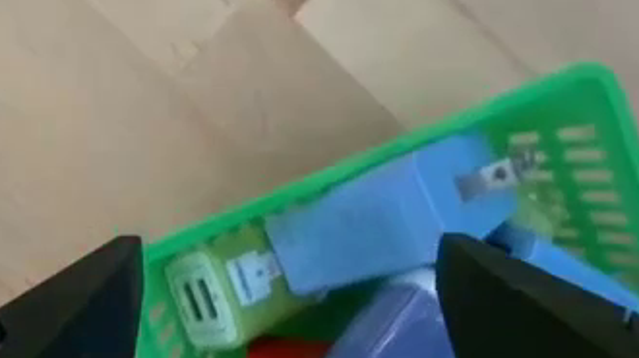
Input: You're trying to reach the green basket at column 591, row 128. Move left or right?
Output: Right.
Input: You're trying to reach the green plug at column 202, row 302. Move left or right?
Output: Left.
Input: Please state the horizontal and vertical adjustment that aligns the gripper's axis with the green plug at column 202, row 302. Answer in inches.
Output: Left by 0.8 inches, down by 1.9 inches.
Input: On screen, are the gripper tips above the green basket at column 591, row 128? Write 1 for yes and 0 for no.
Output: 0.
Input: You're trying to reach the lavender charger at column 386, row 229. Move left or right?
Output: Right.
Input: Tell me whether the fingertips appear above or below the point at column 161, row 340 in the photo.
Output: Above.
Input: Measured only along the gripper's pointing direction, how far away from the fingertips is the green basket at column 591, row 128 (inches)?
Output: Around 3.1 inches.
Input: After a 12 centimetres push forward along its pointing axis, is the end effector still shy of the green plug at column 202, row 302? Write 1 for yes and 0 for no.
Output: 0
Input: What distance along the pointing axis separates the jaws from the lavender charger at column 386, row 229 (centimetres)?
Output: Around 4.9 centimetres.
